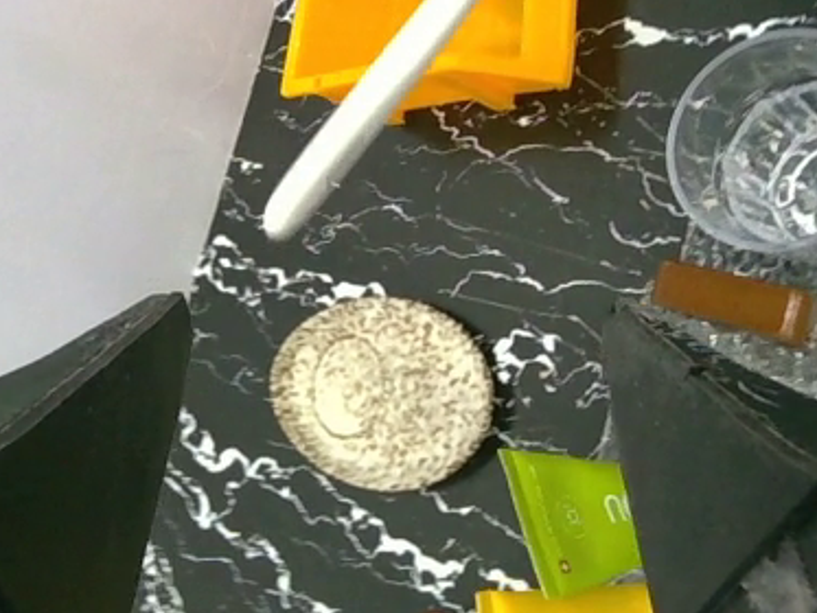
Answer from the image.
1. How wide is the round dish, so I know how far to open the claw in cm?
11.7
